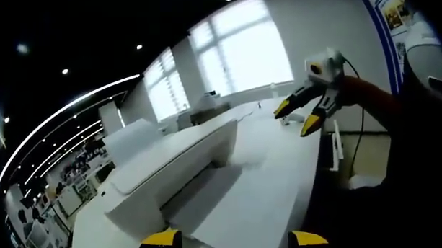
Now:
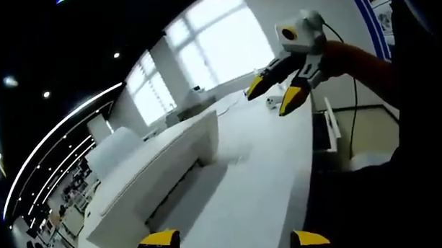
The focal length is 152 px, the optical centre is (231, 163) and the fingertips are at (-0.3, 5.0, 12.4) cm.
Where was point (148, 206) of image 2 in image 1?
[162, 197]
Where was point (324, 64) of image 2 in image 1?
[340, 98]
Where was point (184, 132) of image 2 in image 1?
[206, 136]
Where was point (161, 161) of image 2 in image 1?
[182, 160]
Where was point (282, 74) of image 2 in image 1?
[304, 100]
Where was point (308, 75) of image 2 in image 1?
[326, 106]
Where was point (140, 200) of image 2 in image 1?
[156, 193]
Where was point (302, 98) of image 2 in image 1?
[319, 124]
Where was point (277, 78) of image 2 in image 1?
[300, 103]
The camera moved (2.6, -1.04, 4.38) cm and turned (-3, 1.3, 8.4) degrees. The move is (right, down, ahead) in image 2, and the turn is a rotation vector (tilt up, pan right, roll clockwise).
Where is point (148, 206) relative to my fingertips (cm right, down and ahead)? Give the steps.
Match in image 1: (162, 197)
Lens distortion: too large to triangulate
Estimated depth ≈ 29.1 cm
Right of the camera ≈ -18.5 cm
Down from the camera ≈ 9.6 cm
Offset = (right, down, depth) − fingertips = (-18.5, 9.6, 29.1) − (-0.3, 5.0, 12.4) = (-18.2, 4.6, 16.7) cm
Between the fingers? no
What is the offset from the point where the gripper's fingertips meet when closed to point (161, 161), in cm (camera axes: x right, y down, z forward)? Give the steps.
Match in image 1: (182, 160)
Lens distortion: too large to triangulate
Estimated depth ≈ 25.1 cm
Right of the camera ≈ -12.4 cm
Down from the camera ≈ -0.4 cm
Offset = (right, down, depth) − fingertips = (-12.4, -0.4, 25.1) − (-0.3, 5.0, 12.4) = (-12.1, -5.4, 12.7) cm
Between the fingers? no
